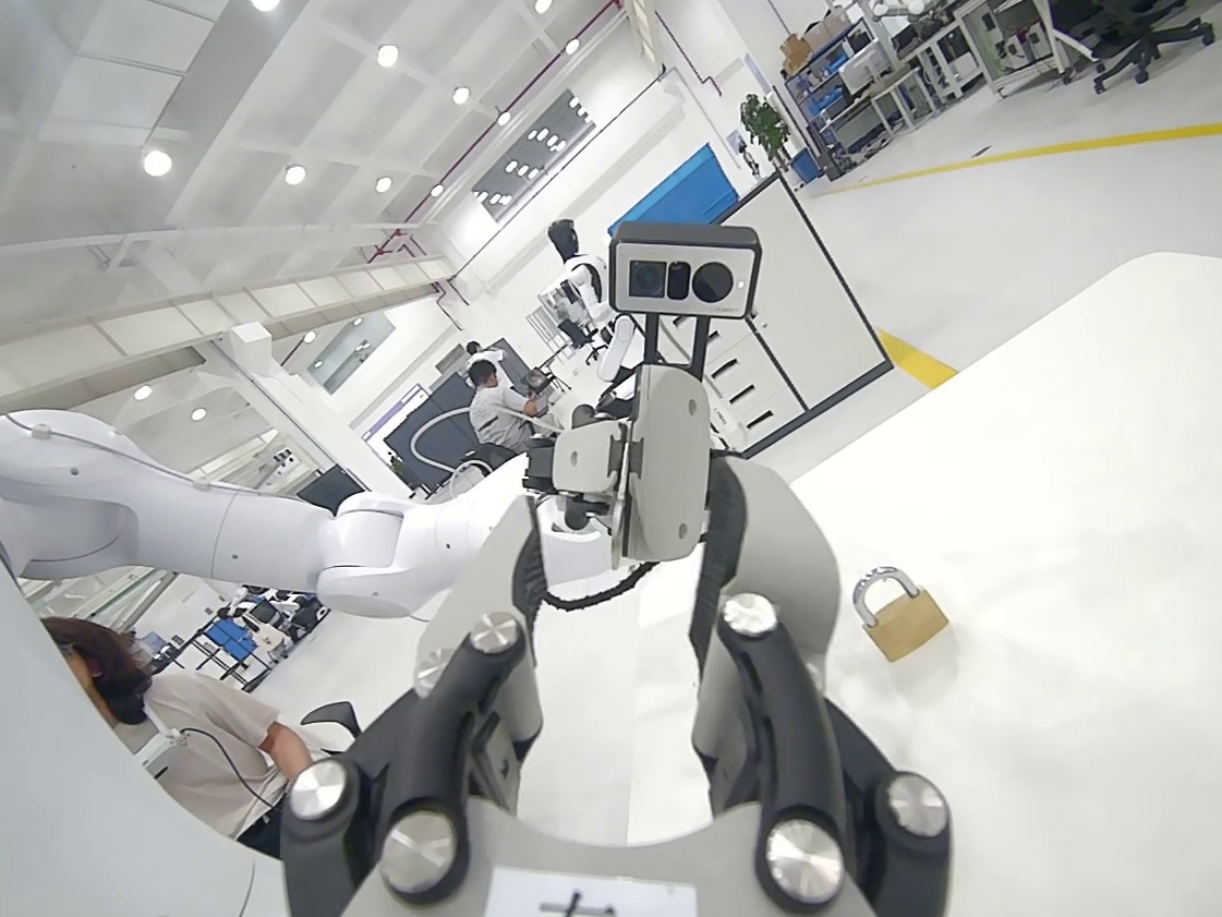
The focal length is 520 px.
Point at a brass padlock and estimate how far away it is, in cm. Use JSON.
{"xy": [912, 620], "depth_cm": 31.2}
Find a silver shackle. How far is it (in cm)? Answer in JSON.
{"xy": [873, 576], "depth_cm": 33.5}
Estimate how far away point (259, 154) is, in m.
3.846
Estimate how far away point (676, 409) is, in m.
0.201
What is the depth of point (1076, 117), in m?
2.613
